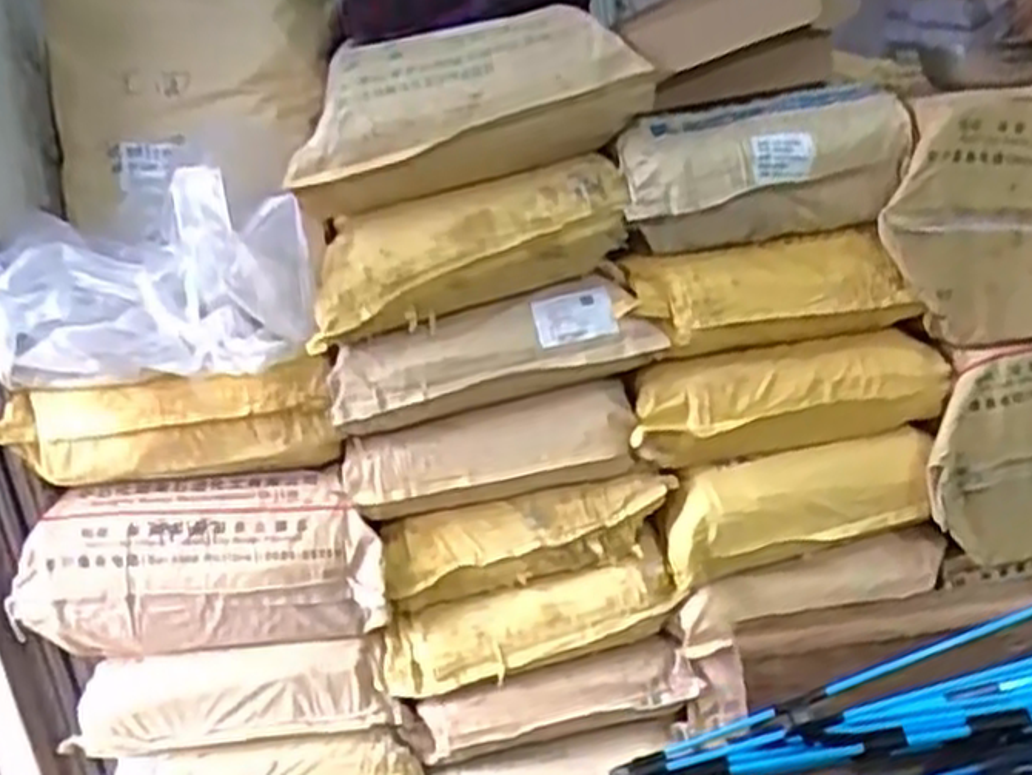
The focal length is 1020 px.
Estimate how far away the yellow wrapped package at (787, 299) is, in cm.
130.8
